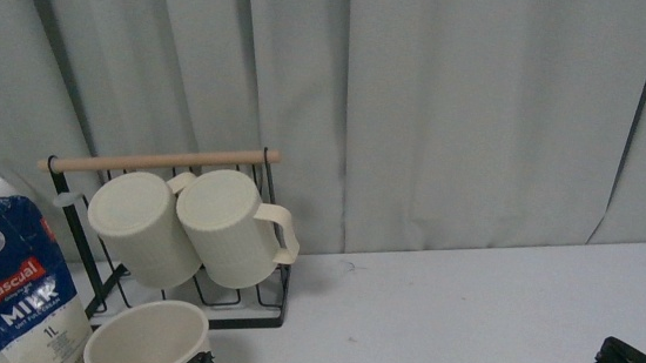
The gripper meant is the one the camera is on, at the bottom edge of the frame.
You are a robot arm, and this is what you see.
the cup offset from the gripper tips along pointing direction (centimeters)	24.7
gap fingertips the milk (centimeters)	33.4
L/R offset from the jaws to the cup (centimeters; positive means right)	-18.9
